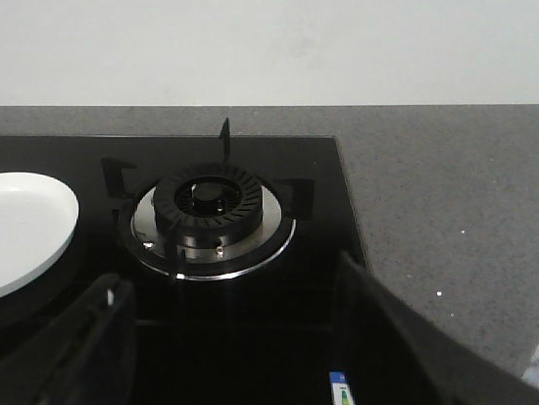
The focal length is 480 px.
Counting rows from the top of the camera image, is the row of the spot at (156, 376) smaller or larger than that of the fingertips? Larger.
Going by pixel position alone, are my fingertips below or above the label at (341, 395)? Above.
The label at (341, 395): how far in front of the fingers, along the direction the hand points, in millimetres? 160 mm.
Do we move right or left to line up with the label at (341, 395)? Right.
